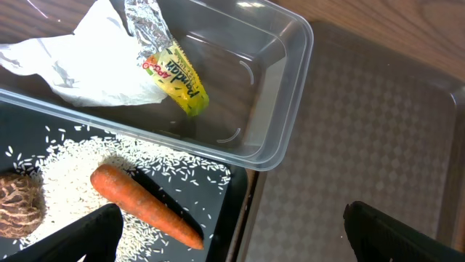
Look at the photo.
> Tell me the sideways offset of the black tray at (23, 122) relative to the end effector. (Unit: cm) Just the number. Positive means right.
-20.6
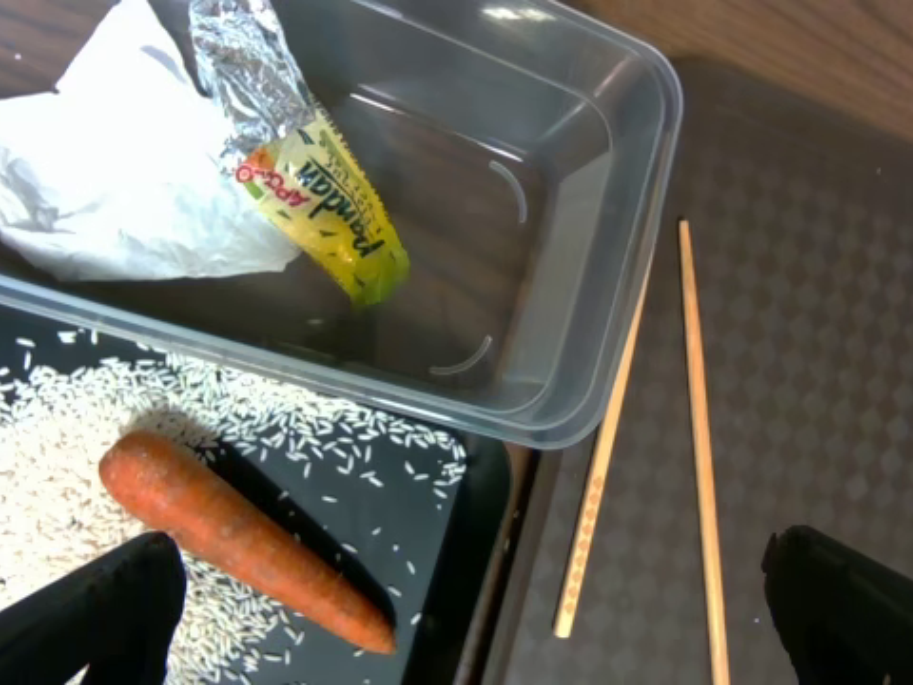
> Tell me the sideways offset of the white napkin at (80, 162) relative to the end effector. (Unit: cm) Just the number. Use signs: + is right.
-14.9
